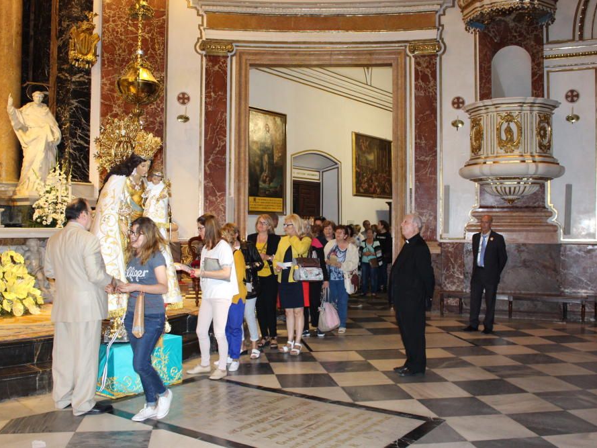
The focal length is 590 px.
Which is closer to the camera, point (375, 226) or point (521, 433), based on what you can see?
point (521, 433)

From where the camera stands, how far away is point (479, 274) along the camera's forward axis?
852cm

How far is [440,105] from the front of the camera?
1066cm

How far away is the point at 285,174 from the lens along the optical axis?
15181mm

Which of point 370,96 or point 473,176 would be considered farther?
point 370,96

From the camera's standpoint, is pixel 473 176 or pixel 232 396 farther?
pixel 473 176

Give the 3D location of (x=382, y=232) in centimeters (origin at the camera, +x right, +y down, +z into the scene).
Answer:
(185, 18, 1304)

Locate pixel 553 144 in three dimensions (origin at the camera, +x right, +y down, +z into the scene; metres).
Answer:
(4.46, -1.40, 10.34)

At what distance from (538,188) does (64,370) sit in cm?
816

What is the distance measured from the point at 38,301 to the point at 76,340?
9.10ft

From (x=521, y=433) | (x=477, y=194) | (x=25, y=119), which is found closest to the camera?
(x=521, y=433)

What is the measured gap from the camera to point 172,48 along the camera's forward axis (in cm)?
1075

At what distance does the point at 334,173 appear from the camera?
1737 cm

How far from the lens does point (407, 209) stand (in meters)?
10.7

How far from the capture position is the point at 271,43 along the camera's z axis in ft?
36.0

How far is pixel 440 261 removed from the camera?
1044 cm

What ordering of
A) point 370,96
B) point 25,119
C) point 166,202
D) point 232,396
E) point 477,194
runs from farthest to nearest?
1. point 370,96
2. point 477,194
3. point 25,119
4. point 166,202
5. point 232,396

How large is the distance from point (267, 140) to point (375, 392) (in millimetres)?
10133

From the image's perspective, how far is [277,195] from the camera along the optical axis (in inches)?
584

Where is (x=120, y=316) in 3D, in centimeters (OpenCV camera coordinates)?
(-162, 85, 540)

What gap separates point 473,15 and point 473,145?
2.14 m

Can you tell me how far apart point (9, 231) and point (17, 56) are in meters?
3.44

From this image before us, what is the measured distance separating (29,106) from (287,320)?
5.22 m
